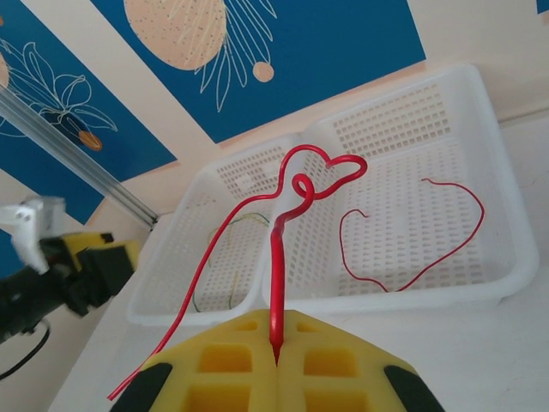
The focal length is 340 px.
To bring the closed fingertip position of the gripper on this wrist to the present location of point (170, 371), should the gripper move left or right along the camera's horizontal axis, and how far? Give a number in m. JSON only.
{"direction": "left", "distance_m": 0.020}

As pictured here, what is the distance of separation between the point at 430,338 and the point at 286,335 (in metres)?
0.342

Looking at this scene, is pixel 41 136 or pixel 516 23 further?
pixel 41 136

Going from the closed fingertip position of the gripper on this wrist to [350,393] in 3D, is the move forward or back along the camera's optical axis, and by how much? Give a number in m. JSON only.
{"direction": "back", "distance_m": 0.035}

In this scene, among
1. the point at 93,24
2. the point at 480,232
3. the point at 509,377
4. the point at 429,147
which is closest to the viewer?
the point at 509,377

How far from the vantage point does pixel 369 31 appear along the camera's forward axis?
45.7cm

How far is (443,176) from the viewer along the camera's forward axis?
0.470 m

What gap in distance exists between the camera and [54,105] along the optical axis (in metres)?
0.741

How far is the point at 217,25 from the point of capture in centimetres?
50.6

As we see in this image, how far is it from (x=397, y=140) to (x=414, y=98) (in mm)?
71

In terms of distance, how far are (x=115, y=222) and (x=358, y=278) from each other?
73.2cm

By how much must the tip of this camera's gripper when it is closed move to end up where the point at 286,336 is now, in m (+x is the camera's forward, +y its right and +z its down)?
(-0.019, 0.002, -0.005)

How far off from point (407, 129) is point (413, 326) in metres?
0.300

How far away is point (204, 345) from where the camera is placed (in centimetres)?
7.1

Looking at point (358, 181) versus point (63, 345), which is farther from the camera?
point (63, 345)

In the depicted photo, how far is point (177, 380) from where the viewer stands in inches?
2.34

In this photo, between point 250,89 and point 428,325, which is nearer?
point 428,325

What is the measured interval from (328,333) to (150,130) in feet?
2.396

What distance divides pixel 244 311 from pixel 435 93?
39.8 cm

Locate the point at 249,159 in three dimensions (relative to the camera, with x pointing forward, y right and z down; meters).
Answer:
(0.657, -0.046, -0.091)

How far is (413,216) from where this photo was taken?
17.94 inches

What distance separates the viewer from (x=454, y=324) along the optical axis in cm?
35.0

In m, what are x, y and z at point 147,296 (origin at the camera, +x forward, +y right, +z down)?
(0.547, -0.205, 0.147)

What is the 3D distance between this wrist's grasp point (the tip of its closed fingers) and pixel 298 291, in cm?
33.2

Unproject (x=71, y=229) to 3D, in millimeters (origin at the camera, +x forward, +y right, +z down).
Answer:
(828, -498, 58)

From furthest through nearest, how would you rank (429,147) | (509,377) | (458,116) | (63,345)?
(63,345) > (429,147) > (458,116) > (509,377)

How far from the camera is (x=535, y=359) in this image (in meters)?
0.296
